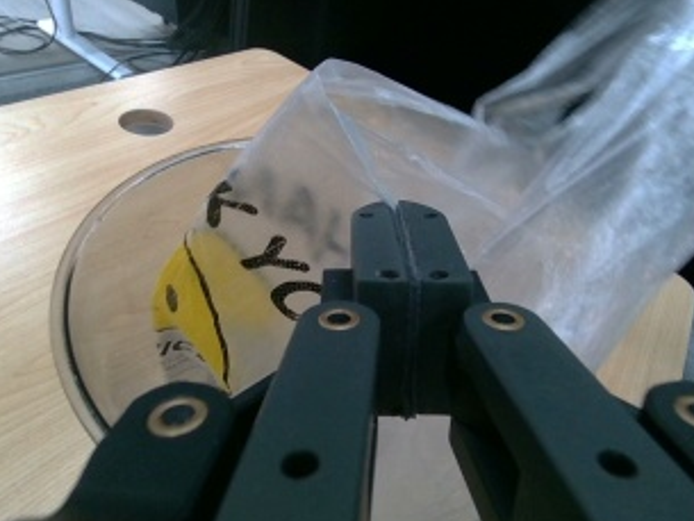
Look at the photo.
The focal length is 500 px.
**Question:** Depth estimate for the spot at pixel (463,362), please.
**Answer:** Depth: 77 mm.

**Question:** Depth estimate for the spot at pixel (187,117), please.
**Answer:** Depth: 504 mm.

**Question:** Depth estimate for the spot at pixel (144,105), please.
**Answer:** Depth: 503 mm.

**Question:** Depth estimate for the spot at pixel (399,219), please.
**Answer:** Depth: 115 mm.

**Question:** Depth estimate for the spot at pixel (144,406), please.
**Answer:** Depth: 62 mm.

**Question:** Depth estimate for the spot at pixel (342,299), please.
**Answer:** Depth: 93 mm.

